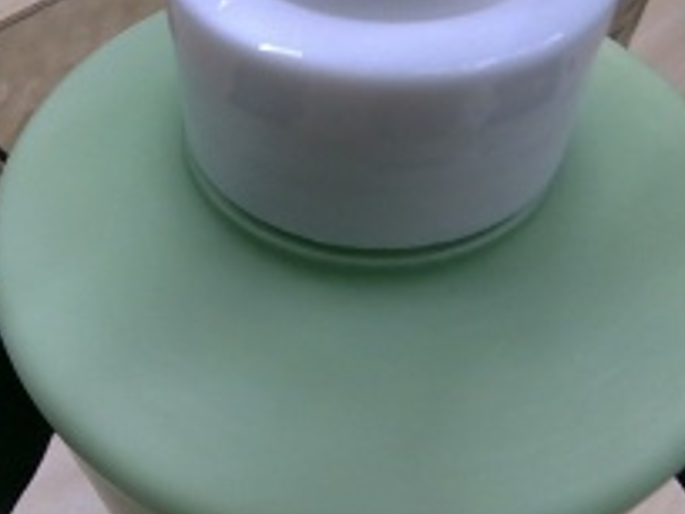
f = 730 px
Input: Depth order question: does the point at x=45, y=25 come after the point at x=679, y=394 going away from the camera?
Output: yes
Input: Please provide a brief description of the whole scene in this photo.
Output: The photo is a close view from above of a pale green, rounded object resembling the shoulder of a bottle, topped by a glossy white cylindrical piece that resembles a cap. Small areas of brown, beige and black are visible around the edges, but they are too limited to identify.
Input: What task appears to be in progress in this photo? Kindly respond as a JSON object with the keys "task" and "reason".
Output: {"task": "unclear", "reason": "The view is a close-up of a single object, and no action is plainly visible."}
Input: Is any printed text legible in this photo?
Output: No, no printed text is legible in the photo.
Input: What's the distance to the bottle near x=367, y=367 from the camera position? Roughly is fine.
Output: I'd say 0.06 metres.
